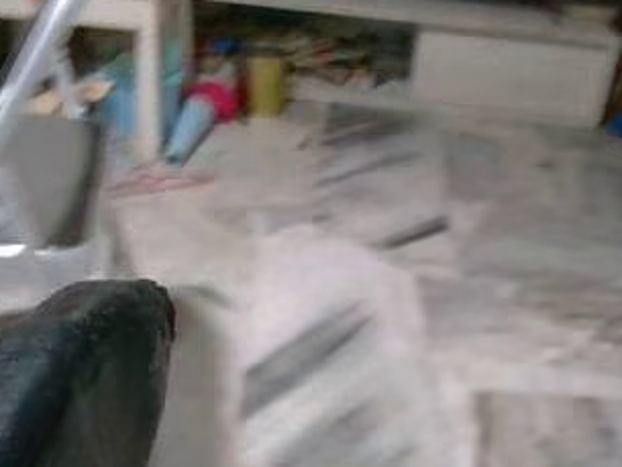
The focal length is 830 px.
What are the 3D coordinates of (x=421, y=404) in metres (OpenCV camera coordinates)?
(0.172, 0.264, 1.260)

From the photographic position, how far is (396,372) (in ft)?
4.34

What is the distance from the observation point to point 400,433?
3.953 ft

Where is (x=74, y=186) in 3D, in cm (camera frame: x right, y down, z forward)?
(-26.7, -5.3, 96.9)

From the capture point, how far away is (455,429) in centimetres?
121.7

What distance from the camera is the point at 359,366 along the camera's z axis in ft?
4.35

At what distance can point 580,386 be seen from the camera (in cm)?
132.7

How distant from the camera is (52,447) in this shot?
0.07 meters

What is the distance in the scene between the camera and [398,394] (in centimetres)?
127.5

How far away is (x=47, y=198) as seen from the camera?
939mm

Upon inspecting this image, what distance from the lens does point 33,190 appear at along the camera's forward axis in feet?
3.11
